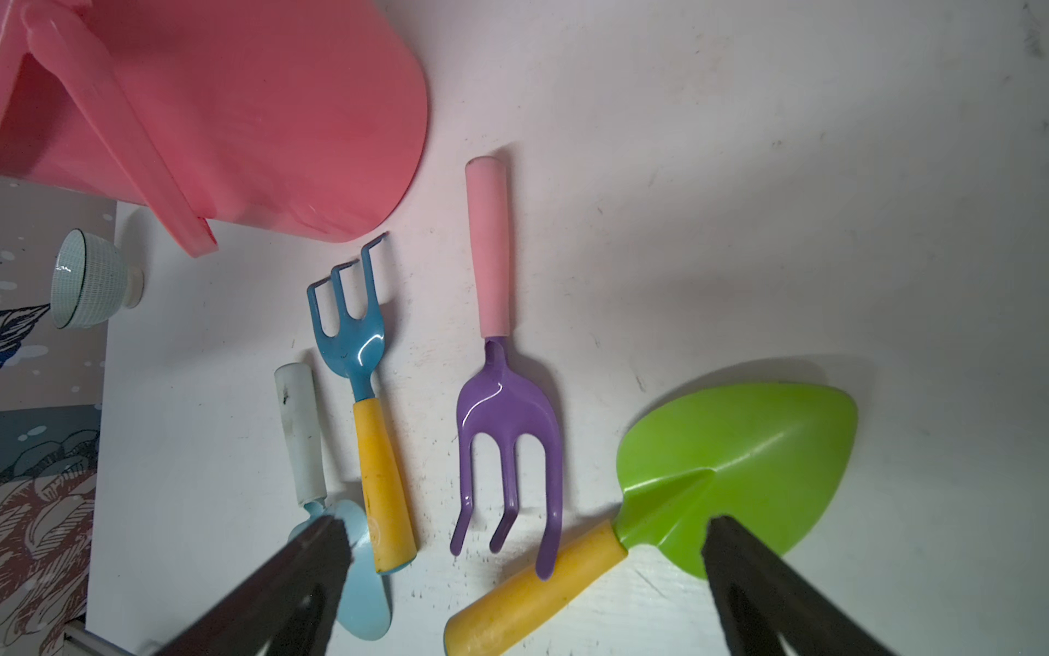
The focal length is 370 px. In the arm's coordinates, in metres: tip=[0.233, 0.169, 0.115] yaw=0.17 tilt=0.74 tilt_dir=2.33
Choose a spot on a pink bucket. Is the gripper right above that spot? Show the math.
Pink bucket: pixel (246, 112)
Going straight down, the gripper lands at: (619, 458)
Offset right in the image: about -0.143 m
Offset up in the image: about 0.149 m
Image right, in the arm's axes = (cos(yaw), sin(yaw)) = (cos(0.17), sin(0.17)) = (0.986, 0.169)
Image up, in the arm's axes = (-sin(yaw), cos(yaw)) = (-0.169, 0.986)
Move = offset right * image right + offset up * image up = -0.143 * (0.986, 0.169) + 0.149 * (-0.169, 0.986) = (-0.166, 0.123) m
Target = tip + move = (0.233, 0.169) + (-0.166, 0.123) = (0.067, 0.292) m
Length of the move = sqrt((-0.166)^2 + 0.123^2) = 0.207 m
Lined up (within 0.02 m)? 0.207 >= 0.02, so no
